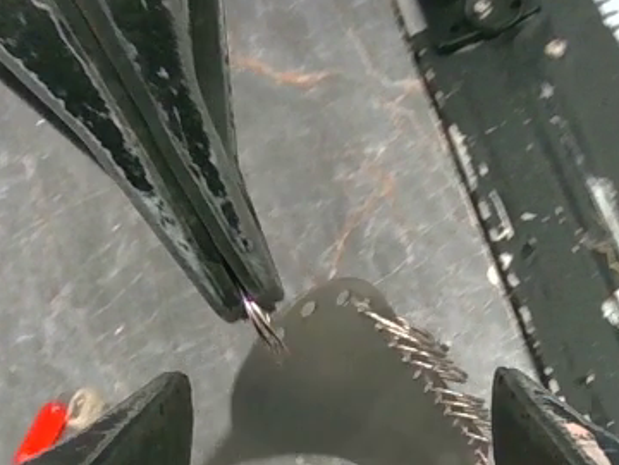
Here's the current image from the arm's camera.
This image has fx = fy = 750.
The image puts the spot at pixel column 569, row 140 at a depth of 41.9 centimetres.
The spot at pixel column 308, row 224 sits 45.1 centimetres from the camera.
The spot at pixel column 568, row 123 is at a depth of 42.4 centimetres.
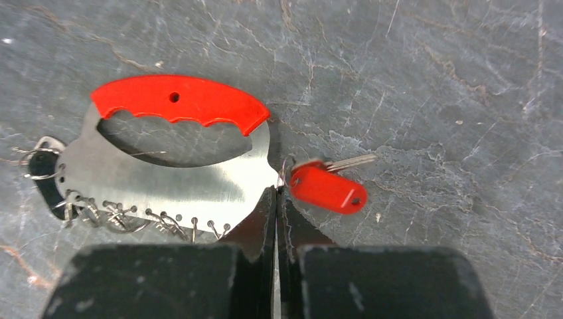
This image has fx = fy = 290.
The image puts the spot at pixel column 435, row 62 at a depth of 17.1 centimetres.
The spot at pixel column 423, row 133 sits 17.2 centimetres from the camera.
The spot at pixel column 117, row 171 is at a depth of 18.0 centimetres.
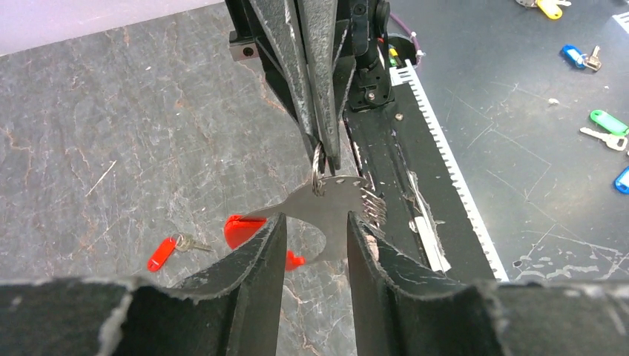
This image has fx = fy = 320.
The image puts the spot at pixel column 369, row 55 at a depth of 49.5 centimetres.
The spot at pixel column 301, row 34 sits 12.9 centimetres from the camera.
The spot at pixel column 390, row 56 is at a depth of 54.1 centimetres.
